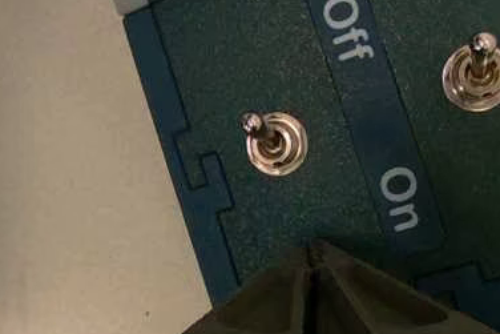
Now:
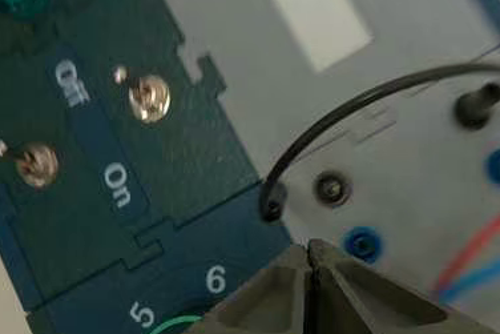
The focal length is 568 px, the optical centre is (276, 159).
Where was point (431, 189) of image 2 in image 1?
out of view
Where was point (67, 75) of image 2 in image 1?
[341, 11]
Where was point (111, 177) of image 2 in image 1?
[390, 183]
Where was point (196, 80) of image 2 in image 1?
out of view
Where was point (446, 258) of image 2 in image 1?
out of view
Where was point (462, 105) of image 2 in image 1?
out of view
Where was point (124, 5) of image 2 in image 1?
out of view
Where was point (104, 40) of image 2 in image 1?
out of view
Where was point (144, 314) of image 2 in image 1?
out of view
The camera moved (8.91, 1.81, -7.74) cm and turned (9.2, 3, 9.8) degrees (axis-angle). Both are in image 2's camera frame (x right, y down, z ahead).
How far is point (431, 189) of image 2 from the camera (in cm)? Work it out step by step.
Match in image 1: out of view, so can't triangulate
Depth by eye ≈ 20.0 cm
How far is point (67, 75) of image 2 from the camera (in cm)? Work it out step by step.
Match in image 1: (341, 11)
Lens distortion: small
Corrected for the turn = (341, 11) rotated by (-9.2, -3, -9.8) degrees = (292, 99)
Parallax in x = 292 − 67 = 225 px
Pixels from centre = 292 − 276 = 16 px
Depth = (focal length × move right − pixels from centre × move ahead) / parallax = (568 × 8.91 − 16 × (-7.74)) / 225 = (5060.88 − (-123.84)) / 225 = 5184.72 / 225 = 23.0 cm
